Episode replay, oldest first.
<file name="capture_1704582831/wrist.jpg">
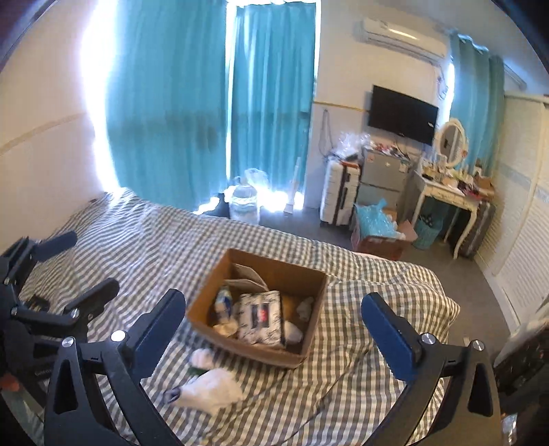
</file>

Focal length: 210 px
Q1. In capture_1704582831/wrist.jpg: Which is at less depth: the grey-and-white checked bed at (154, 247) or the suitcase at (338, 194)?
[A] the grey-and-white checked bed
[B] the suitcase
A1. [A] the grey-and-white checked bed

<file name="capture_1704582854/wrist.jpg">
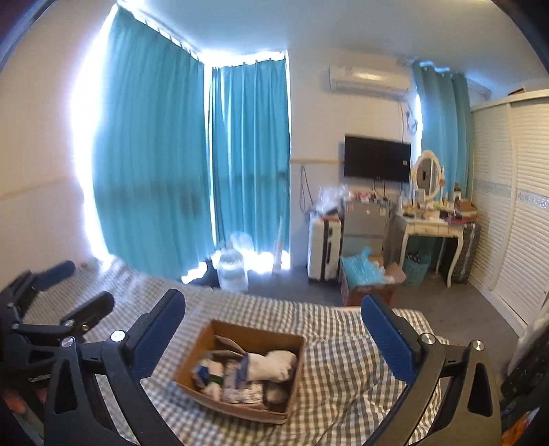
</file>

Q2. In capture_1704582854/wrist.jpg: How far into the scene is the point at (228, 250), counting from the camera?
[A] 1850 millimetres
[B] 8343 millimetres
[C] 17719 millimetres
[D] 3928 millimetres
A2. [A] 1850 millimetres

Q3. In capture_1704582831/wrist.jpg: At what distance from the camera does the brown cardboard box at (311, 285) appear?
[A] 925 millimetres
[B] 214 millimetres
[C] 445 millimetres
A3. [C] 445 millimetres

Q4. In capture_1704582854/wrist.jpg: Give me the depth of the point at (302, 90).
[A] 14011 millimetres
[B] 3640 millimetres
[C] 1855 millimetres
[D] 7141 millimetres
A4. [C] 1855 millimetres

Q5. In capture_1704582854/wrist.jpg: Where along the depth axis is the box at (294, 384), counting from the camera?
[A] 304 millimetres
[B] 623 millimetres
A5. [A] 304 millimetres

